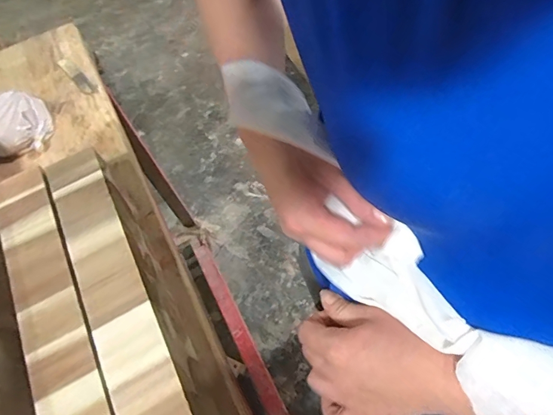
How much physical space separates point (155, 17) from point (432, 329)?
2.13 m

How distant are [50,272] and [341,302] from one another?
0.25 meters

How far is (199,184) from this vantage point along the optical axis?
1.50 metres

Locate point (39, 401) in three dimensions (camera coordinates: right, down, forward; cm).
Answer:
(-17.8, 14.6, 31.7)

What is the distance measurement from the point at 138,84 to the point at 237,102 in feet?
5.45

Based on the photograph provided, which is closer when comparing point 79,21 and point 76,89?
point 76,89

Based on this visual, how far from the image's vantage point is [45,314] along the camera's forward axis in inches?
13.75

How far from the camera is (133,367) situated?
0.32 metres

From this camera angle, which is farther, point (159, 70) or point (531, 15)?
point (159, 70)

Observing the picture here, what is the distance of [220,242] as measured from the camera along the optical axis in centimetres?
136.3

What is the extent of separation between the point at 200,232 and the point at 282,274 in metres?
0.29

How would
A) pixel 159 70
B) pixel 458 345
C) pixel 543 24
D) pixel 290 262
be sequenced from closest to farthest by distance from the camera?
pixel 543 24 → pixel 458 345 → pixel 290 262 → pixel 159 70

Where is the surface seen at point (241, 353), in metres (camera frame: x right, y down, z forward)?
(-0.094, 0.392, 1.106)

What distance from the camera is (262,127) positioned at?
0.28 meters

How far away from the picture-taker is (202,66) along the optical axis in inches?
69.66

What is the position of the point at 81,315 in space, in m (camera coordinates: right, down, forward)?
(-0.161, 0.090, 0.347)

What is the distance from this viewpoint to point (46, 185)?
0.42 m

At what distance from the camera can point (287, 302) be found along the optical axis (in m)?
1.25

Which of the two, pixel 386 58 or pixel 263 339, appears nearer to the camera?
pixel 386 58

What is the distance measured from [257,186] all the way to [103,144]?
2.986 feet

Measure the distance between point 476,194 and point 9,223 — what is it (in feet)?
1.34

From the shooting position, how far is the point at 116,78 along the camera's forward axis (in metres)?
1.81

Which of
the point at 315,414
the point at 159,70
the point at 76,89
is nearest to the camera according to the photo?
the point at 76,89
